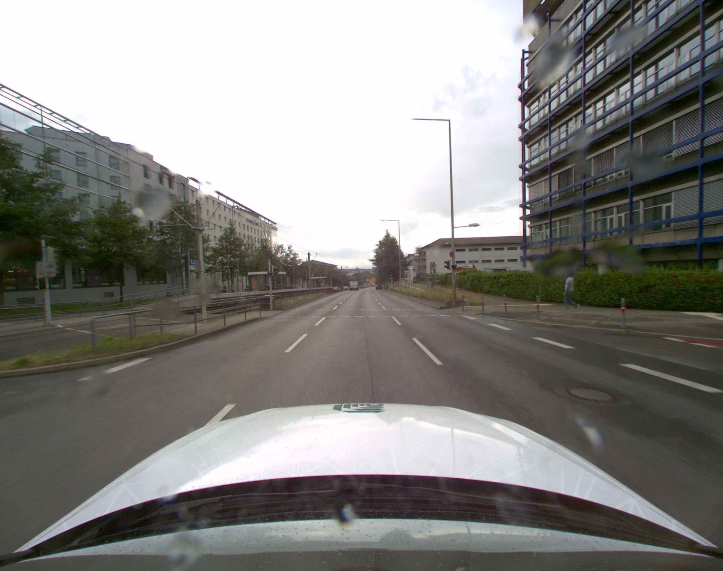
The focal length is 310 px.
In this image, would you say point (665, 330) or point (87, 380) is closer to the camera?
point (87, 380)

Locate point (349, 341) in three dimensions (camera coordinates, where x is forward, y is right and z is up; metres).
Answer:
(8.47, -0.35, -1.51)

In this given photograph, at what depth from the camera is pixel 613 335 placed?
881cm

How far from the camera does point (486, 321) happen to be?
12.2 metres

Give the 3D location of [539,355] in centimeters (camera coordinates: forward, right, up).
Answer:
(665, 372, -145)

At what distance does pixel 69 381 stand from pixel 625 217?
2754cm

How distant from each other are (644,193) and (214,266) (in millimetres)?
59235

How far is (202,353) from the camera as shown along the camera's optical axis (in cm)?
710

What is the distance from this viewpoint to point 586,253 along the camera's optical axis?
22946 millimetres

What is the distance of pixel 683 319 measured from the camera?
429 inches

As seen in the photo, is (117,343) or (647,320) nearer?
(117,343)

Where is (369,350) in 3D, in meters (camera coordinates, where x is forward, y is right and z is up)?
(7.21, 0.17, -1.48)

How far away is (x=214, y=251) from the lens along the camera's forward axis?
59354mm

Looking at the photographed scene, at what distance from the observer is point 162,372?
5.64 metres

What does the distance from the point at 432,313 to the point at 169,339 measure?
1189cm

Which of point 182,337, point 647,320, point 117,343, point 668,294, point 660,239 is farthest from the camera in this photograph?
point 660,239

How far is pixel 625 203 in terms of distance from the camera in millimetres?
20678

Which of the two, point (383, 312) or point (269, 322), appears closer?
point (269, 322)

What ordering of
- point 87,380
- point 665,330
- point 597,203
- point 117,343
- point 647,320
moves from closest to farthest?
point 87,380 < point 117,343 < point 665,330 < point 647,320 < point 597,203

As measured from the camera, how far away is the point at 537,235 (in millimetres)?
30292

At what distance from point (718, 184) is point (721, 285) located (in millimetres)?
6596

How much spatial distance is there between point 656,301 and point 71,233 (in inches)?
1602

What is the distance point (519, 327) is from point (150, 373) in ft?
34.4
